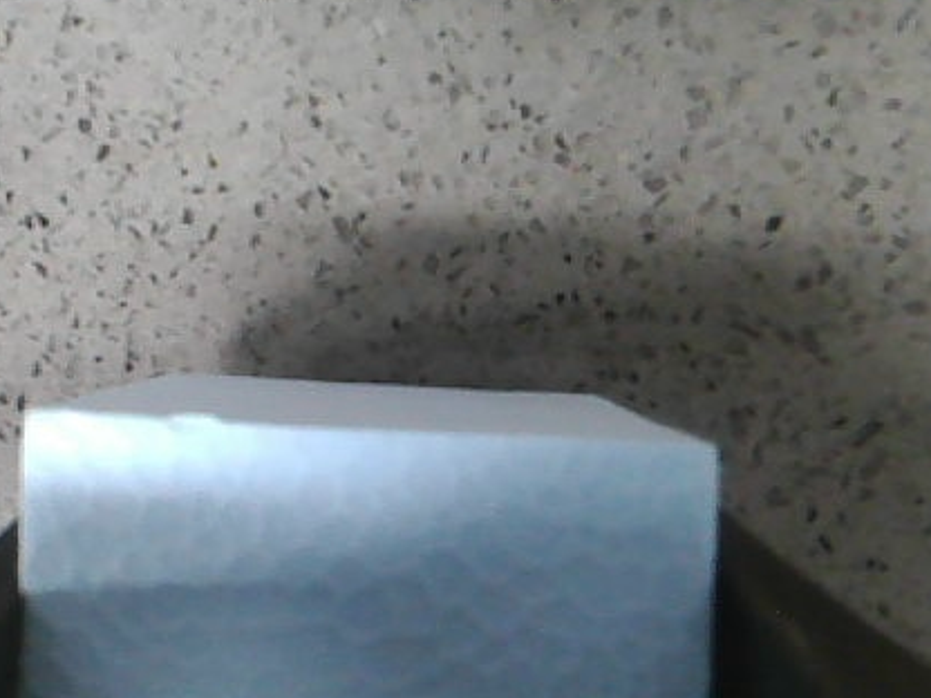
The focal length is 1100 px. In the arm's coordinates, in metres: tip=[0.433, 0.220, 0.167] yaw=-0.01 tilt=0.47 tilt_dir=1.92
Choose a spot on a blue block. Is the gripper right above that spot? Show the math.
Blue block: at (323, 602)
Going straight down, the gripper lands at: (386, 565)
Error right in the image: about -0.002 m
Error up in the image: about 0.001 m
Image right, in the arm's axes = (cos(yaw), sin(yaw)) = (cos(-0.01), sin(-0.01)) = (1.000, -0.010)
Image up, in the arm's axes = (-sin(yaw), cos(yaw)) = (0.010, 1.000)
Move = error right * image right + error up * image up = -0.002 * (1.000, -0.010) + 0.001 * (0.010, 1.000) = (-0.002, 0.001) m
Goal = tip + move = (0.433, 0.220) + (-0.002, 0.001) = (0.431, 0.221) m
Length of the move = sqrt((-0.002)^2 + 0.001^2) = 0.002 m
Lined up (within 0.02 m)? 0.002 < 0.02, so yes
